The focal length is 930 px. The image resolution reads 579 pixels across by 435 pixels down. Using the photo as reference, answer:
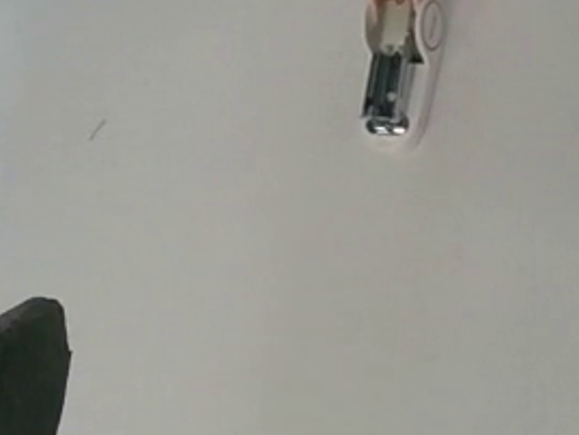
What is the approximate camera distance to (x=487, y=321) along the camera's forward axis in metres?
0.346

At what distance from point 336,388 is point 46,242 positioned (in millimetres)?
180

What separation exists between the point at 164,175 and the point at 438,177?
0.456 feet

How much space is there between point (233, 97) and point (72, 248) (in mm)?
110

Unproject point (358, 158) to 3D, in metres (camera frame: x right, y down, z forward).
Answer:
(0.030, -0.025, 0.392)

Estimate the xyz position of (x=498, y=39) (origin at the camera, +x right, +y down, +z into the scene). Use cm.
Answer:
(8.6, -7.3, 37.3)

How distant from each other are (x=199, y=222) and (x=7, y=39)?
0.597 feet

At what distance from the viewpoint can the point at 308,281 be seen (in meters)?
0.389

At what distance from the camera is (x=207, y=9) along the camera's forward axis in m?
0.457

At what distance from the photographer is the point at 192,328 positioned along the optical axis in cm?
41.3

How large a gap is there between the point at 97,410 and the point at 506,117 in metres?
0.224

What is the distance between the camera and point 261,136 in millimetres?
420

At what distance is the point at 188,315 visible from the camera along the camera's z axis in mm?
415

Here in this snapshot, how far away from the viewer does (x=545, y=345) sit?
1.092 ft

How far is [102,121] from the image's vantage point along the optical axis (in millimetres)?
472

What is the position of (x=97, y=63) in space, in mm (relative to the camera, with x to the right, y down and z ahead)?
(-98, -80, 485)

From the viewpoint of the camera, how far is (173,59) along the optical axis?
45.9cm
